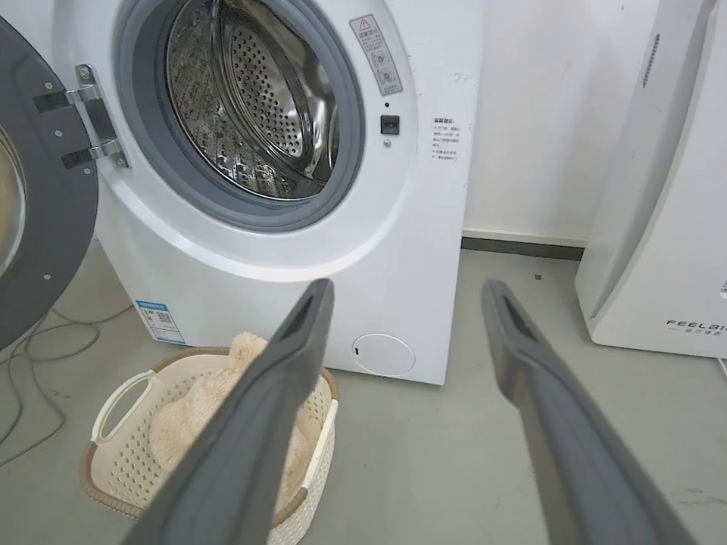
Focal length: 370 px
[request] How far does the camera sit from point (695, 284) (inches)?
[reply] 23.0in
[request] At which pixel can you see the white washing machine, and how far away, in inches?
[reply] (402, 250), 20.2in
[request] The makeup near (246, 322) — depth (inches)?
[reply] no makeup in this image
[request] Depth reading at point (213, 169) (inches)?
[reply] 24.9in
